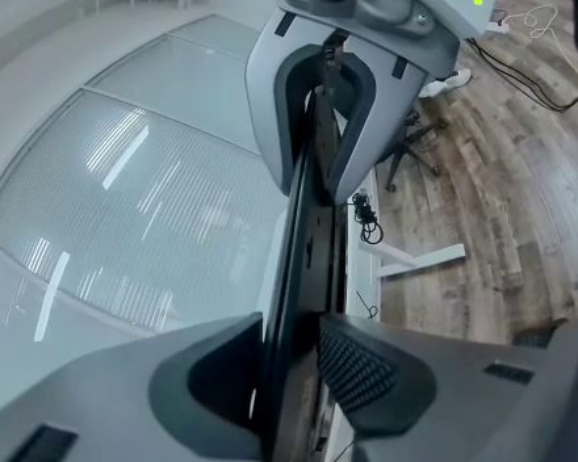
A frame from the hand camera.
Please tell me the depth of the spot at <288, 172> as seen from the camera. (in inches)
Looks like 4.9 inches.
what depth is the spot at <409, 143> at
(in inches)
The camera is 45.7 inches from the spot at <409, 143>.
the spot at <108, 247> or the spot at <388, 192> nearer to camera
The spot at <108, 247>, by the look of it.
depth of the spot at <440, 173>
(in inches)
Close to 39.3 inches.
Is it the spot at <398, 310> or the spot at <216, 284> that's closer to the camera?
The spot at <216, 284> sits closer.
